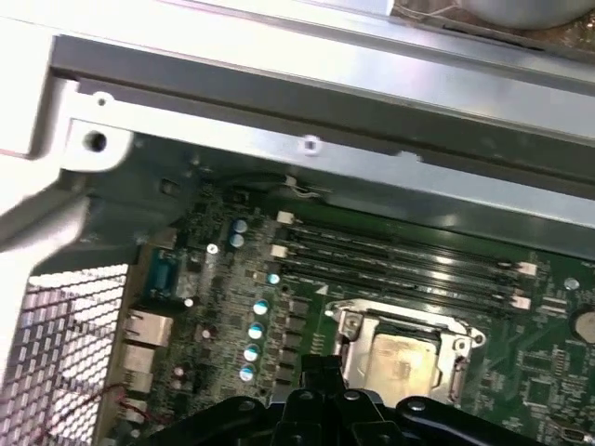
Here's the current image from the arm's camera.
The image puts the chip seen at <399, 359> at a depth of 22cm.
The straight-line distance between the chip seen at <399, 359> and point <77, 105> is 21cm.
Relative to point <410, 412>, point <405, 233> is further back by 13cm.
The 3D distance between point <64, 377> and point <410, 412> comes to 14cm.
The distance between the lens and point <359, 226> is 23cm.
